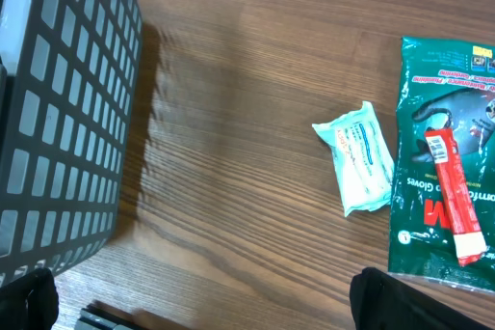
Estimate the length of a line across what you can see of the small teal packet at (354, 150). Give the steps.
Real span ~ 11.7 cm
Edges: (342, 115), (376, 209)
Span in the image = sqrt((376 - 342)**2 + (209 - 115)**2) = 100 px
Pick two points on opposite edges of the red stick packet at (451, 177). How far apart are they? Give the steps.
Real span ~ 15.2 cm
Edges: (439, 130), (474, 261)
Span in the image = sqrt((474 - 439)**2 + (261 - 130)**2) = 136 px
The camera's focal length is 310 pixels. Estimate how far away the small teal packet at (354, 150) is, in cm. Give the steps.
Distance = focal length * real span / span in the image = 310 * 11.7 / 100 = 36.3 cm
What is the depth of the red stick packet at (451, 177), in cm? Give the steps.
Distance = focal length * real span / span in the image = 310 * 15.2 / 136 = 34.6 cm
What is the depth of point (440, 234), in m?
0.350
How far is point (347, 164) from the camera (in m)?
0.356
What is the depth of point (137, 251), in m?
0.411
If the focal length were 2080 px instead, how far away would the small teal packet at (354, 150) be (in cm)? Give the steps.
Distance = focal length * real span / span in the image = 2080 * 11.7 / 100 = 243.4 cm
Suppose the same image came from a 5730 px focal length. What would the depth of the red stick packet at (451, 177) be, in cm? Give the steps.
Distance = focal length * real span / span in the image = 5730 * 15.2 / 136 = 640.4 cm
